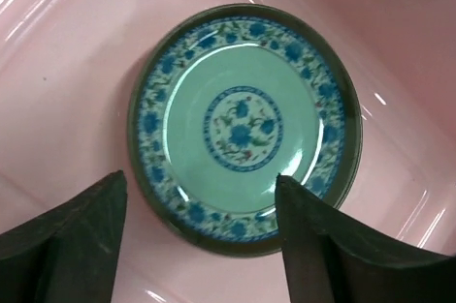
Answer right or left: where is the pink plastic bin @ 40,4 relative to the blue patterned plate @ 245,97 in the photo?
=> Left.
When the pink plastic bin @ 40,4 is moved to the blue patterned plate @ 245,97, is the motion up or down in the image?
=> Down.
